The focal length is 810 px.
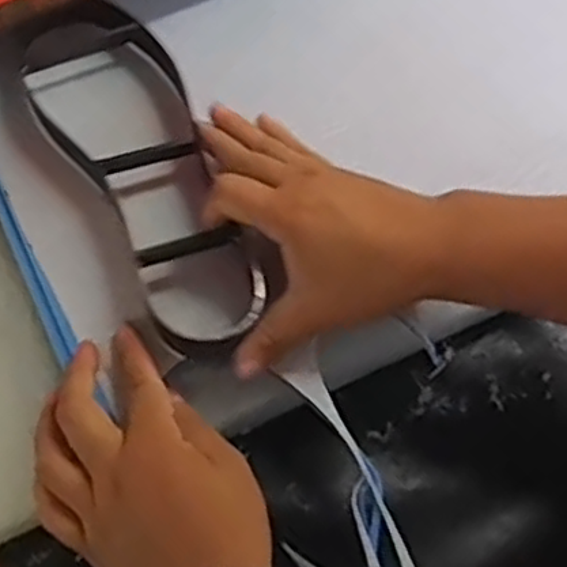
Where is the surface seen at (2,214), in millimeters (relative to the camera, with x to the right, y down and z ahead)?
(-176, -42, 489)

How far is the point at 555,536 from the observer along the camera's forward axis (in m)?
0.496

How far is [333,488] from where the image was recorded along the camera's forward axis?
1.533ft

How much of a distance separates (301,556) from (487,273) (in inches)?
6.85

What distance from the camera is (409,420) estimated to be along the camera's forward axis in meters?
0.503

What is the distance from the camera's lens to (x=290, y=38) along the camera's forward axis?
64.8 cm

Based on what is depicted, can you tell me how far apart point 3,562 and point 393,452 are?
0.224 m

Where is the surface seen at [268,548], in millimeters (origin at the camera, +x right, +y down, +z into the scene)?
(-10, 121, 408)

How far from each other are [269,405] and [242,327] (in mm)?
69

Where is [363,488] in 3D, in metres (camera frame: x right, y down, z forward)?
(0.036, 0.099, 0.440)

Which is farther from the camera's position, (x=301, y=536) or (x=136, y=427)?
(x=301, y=536)

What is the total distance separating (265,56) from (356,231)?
266 mm

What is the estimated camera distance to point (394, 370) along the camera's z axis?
0.510 m

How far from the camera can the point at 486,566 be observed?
1.614 ft

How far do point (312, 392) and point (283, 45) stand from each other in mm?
310

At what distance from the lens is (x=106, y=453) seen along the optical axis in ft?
1.326

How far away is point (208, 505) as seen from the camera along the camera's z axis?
40.3 cm

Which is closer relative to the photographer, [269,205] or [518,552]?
[269,205]

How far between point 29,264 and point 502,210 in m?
0.265

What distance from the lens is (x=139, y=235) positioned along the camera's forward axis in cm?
45.9
